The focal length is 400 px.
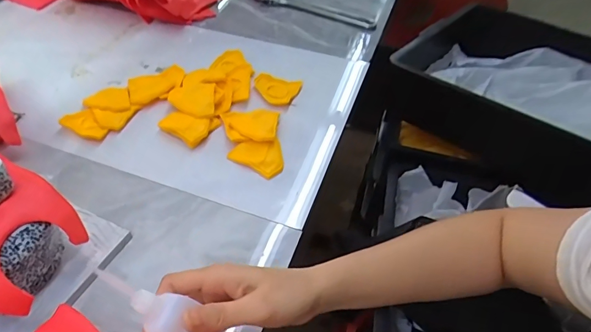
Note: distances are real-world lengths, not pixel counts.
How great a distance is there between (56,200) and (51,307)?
0.106m

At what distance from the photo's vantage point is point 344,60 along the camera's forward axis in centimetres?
77.9

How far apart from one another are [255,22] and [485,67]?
463 millimetres

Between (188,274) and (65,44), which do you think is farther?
(65,44)

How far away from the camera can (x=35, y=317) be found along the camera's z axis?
347mm

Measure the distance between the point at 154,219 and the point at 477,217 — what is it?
343 millimetres

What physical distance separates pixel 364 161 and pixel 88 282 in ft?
4.472

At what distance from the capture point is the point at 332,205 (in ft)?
5.025

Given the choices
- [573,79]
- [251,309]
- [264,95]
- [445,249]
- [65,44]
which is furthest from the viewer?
[573,79]

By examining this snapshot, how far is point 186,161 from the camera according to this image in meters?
0.533

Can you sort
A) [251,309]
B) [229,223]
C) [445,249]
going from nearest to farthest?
[251,309] < [445,249] < [229,223]

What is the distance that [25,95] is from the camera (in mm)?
600

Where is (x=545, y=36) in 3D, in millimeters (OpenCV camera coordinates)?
(468, -243, 851)

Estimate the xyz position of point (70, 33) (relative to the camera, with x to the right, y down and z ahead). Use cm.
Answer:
(-44.8, -26.5, 75.9)

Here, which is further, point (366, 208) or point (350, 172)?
point (350, 172)

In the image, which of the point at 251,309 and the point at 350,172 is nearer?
the point at 251,309

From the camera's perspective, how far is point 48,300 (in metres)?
0.359

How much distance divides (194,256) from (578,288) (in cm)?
32.7

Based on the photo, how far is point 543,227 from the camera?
0.367 m

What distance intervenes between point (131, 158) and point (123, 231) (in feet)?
0.432

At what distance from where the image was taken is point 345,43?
0.824 m

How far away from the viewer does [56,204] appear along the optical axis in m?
0.360

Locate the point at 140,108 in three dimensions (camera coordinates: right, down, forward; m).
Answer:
(-0.239, -0.088, 0.595)
